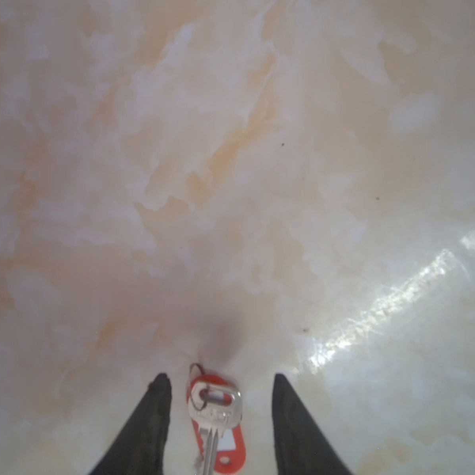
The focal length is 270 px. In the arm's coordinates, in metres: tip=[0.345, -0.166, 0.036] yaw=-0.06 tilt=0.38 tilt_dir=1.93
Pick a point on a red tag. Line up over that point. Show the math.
Red tag: pixel (230, 459)
Spot straight below the gripper: (225, 348)
Gap right in the picture ≈ 0.002 m
Gap up in the picture ≈ -0.054 m
Picture right, in the arm's axes = (cos(yaw), sin(yaw)) = (cos(-0.06), sin(-0.06)) = (0.998, -0.060)
Picture up, in the arm's axes = (-sin(yaw), cos(yaw)) = (0.060, 0.998)
Move = gap right × picture right + gap up × picture up = 0.002 × (0.998, -0.060) + (-0.054) × (0.060, 0.998) = (-0.001, -0.054) m
Target = tip + move = (0.345, -0.166) + (-0.001, -0.054) = (0.344, -0.220) m
Distance to move = √((-0.001)² + (-0.054)²) = 0.054 m
Lined up already (within 0.02 m)? 0.054 ≥ 0.02, so no
